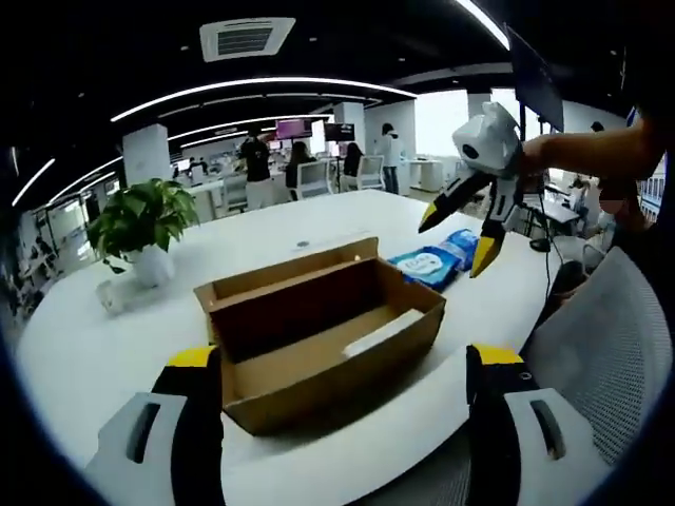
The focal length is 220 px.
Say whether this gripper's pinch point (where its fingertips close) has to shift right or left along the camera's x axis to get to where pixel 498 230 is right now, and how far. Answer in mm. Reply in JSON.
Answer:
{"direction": "right", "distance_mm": 173}

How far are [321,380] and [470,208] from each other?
4.073 m

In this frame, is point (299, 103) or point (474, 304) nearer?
point (474, 304)

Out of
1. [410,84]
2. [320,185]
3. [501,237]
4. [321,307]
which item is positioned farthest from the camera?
[410,84]

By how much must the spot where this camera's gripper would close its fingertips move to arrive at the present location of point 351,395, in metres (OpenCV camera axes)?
(0.011, 0.130, 0.112)

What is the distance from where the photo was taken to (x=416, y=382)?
0.820ft

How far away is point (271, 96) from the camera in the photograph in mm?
4426

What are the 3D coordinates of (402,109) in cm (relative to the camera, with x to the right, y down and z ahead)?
(162.8, -403.6, 529.3)

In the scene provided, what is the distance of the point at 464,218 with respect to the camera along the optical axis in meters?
0.820

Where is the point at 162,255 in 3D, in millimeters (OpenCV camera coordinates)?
(-514, 14, 474)

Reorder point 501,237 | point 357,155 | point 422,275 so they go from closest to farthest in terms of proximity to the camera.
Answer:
point 501,237 → point 422,275 → point 357,155

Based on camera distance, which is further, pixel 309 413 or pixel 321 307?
pixel 321 307

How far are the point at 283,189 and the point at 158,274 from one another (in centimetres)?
280.2

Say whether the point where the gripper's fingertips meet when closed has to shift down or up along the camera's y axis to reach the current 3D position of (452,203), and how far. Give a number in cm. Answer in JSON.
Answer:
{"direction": "up", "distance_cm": 11.3}

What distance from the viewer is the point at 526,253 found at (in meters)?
0.530

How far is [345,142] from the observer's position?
155.38 inches

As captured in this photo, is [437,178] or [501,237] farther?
[437,178]

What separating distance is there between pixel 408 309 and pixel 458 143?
9.98 inches

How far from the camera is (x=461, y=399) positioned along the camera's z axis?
0.212 metres

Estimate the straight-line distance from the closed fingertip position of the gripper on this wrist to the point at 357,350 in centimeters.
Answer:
12.9

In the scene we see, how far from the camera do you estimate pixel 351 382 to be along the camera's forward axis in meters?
0.219

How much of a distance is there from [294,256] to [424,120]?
19.423 ft

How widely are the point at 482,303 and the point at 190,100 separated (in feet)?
19.039

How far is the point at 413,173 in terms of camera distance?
4885mm

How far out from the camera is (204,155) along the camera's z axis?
199.43 inches

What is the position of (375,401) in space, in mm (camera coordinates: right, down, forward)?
(38, 188, 231)

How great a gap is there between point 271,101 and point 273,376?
678.0 centimetres
